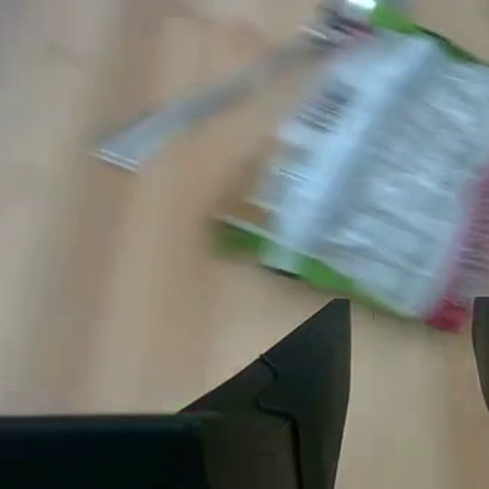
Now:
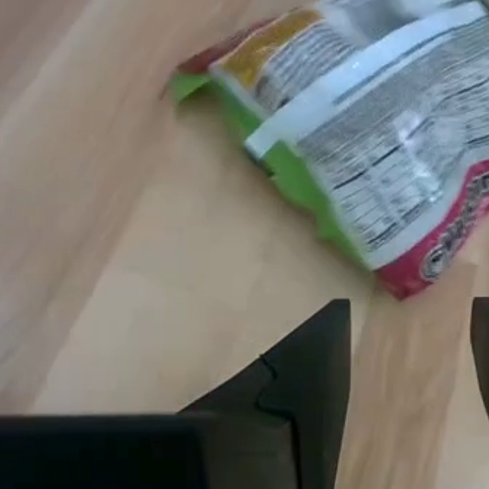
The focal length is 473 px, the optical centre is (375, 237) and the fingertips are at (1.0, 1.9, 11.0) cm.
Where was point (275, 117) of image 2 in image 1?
[282, 235]
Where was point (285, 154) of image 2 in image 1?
[304, 259]
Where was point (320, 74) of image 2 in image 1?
[298, 187]
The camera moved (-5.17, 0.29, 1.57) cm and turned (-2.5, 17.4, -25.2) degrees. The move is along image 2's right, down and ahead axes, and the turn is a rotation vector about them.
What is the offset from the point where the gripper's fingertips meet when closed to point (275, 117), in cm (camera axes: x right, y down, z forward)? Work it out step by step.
Match in image 1: (282, 235)
Lens distortion: small
With the camera's turn undone = (282, 235) rotated by (2.5, -17.4, 25.2) degrees = (139, 136)
Disparity in x = 139 - 275 = -136 px
Pixels from centre = 139 - 375 = -236 px
Depth = (focal length · move right - pixels from centre · move ahead) / disparity = (473 · (-5.17) - (-236) · 1.57) / (-136) = (-2445.41 - (-370.52)) / (-136) = -2074.89 / (-136) = 15.3 cm
Right of the camera = (x - centre x) · depth / focal length = (275 - 375) · 15.3 / 473 = -3.2 cm
Down from the camera = (y - centre y) · depth / focal length = (117 - 237) · 15.3 / 473 = -3.9 cm
Offset = (right, down, depth) - fingertips = (-3.2, -3.9, 15.3) - (1.0, 1.9, 11.0) = (-4.2, -5.8, 4.3) cm
Would closing now pinch that exact spot? no
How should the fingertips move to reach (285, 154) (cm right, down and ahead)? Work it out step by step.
Match in image 1: (304, 259)
Lens distortion: small
With the camera's turn undone = (304, 259) rotated by (2.5, -17.4, 25.2) degrees = (152, 171)
Disparity in x = 152 - 285 = -133 px
Pixels from centre = 152 - 375 = -223 px
Depth = (focal length · move right - pixels from centre · move ahead) / disparity = (473 · (-5.17) - (-223) · 1.57) / (-133) = (-2445.41 - (-350.11)) / (-133) = -2095.3 / (-133) = 15.8 cm
Right of the camera = (x - centre x) · depth / focal length = (285 - 375) · 15.8 / 473 = -3.0 cm
Down from the camera = (y - centre y) · depth / focal length = (154 - 237) · 15.8 / 473 = -2.8 cm
Offset = (right, down, depth) - fingertips = (-3.0, -2.8, 15.8) - (1.0, 1.9, 11.0) = (-4.0, -4.7, 4.8) cm
Would closing now pinch that exact spot? no
